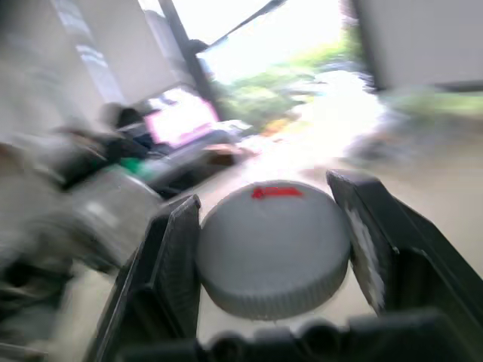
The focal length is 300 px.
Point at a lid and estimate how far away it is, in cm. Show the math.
Location: (273, 245)
Edges: (197, 250), (349, 250)
Apparent size = 349 − 197 = 152 px
Real size ≈ 4.2 cm
Distance from the camera = focal length × real size / apparent size = 300 × 4.2 / 152 = 8.3 cm
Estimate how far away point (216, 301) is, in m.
0.080
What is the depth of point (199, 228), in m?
0.102
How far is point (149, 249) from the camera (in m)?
0.070
